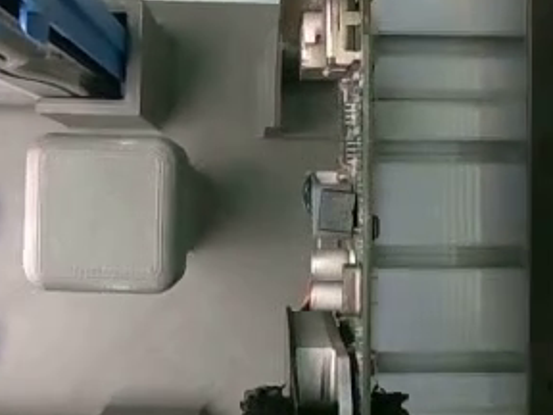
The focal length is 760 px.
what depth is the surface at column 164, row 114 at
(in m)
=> 0.270
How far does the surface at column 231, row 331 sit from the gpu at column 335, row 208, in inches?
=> 5.4
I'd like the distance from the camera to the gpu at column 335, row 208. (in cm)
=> 15.0
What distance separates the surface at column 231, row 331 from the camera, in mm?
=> 277
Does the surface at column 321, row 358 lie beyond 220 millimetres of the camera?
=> no
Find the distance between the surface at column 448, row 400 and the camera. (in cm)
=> 28.3
